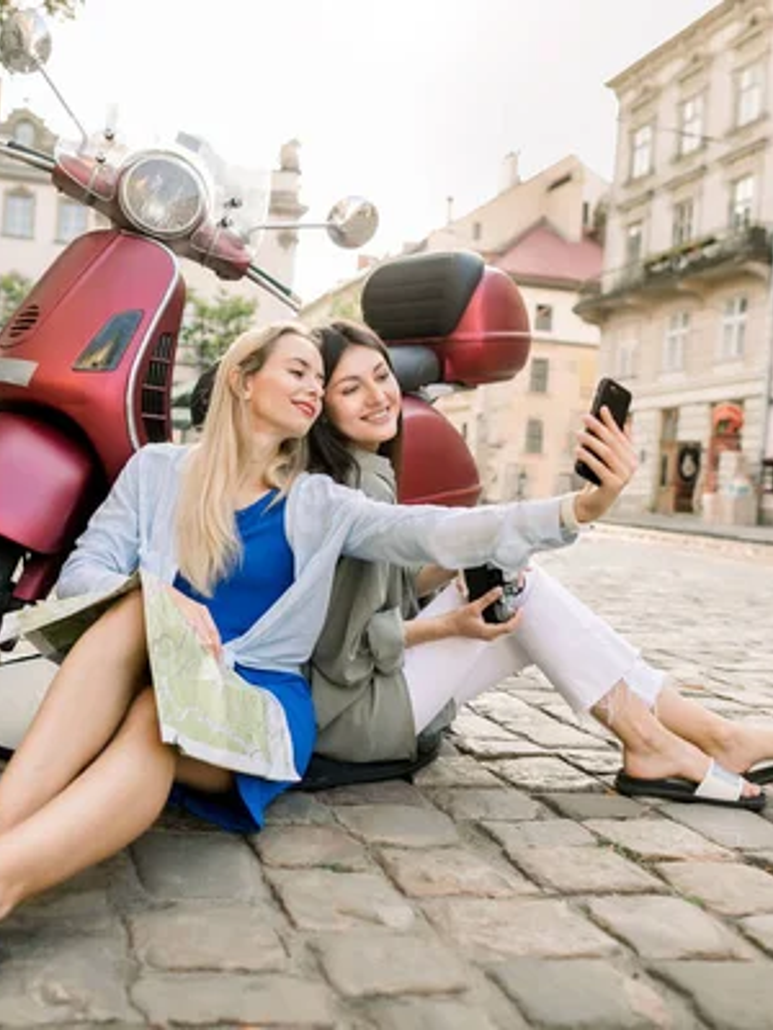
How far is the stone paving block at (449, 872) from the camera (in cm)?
199.3
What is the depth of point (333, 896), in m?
1.85
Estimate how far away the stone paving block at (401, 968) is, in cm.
160.0
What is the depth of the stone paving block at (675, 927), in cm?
179.3
